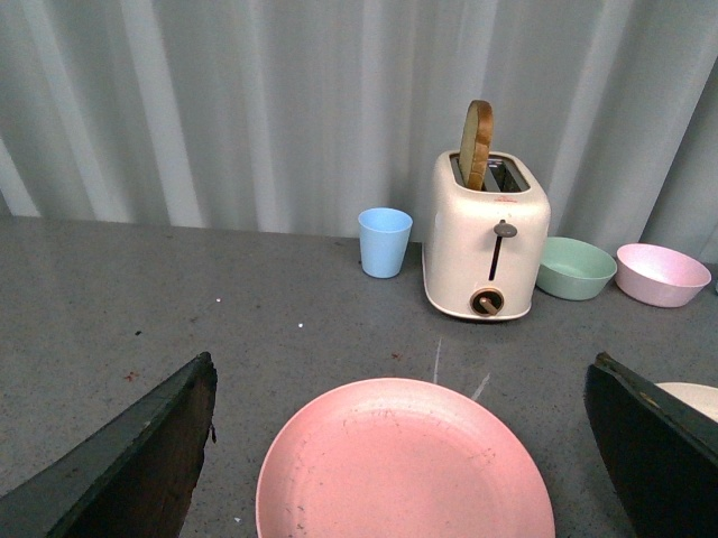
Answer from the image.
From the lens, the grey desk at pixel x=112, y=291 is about 60.4 cm away.
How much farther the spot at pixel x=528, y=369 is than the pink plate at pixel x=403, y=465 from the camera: 10.9 cm.
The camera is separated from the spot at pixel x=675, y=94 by 58.1 cm.
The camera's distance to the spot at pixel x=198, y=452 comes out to 8.9 cm.
